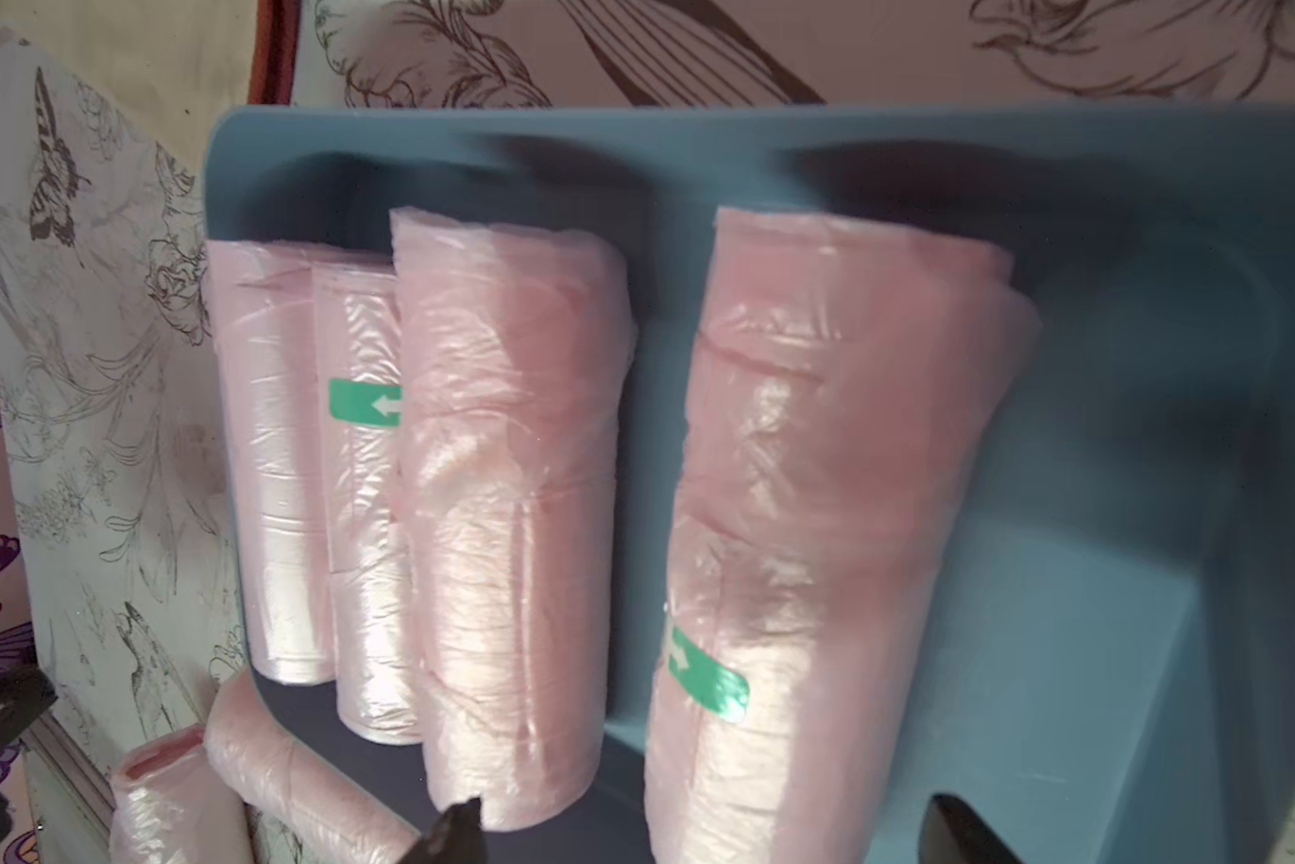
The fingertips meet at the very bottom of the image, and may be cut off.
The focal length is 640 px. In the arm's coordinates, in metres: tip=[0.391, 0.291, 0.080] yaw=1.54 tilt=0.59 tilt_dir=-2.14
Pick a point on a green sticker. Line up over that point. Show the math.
Green sticker: pixel (715, 684)
Going straight down, the gripper lands at: (772, 761)
Gap right in the picture ≈ -0.010 m
Gap up in the picture ≈ 0.012 m
Picture right, in the arm's axes = (cos(yaw), sin(yaw)) = (cos(1.54), sin(1.54)) = (0.031, 1.000)
Picture up, in the arm's axes = (-sin(yaw), cos(yaw)) = (-1.000, 0.031)
Move = gap right × picture right + gap up × picture up = -0.010 × (0.031, 1.000) + 0.012 × (-1.000, 0.031) = (-0.012, -0.010) m
Goal = tip + move = (0.391, 0.291) + (-0.012, -0.010) = (0.379, 0.281) m
Distance to move = √((-0.012)² + (-0.010)²) = 0.016 m
Lined up already (within 0.02 m)? 0.016 < 0.02, so yes
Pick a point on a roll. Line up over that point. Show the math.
Roll: pixel (520, 334)
Going straight down, the gripper lands at: (772, 761)
Gap right in the picture ≈ -0.057 m
Gap up in the picture ≈ 0.070 m
Picture right, in the arm's axes = (cos(yaw), sin(yaw)) = (cos(1.54), sin(1.54)) = (0.031, 1.000)
Picture up, in the arm's axes = (-sin(yaw), cos(yaw)) = (-1.000, 0.031)
Move = gap right × picture right + gap up × picture up = -0.057 × (0.031, 1.000) + 0.070 × (-1.000, 0.031) = (-0.072, -0.055) m
Goal = tip + move = (0.391, 0.291) + (-0.072, -0.055) = (0.319, 0.236) m
Distance to move = √((-0.072)² + (-0.055)²) = 0.091 m
Lined up already (within 0.02 m)? 0.091 ≥ 0.02, so no
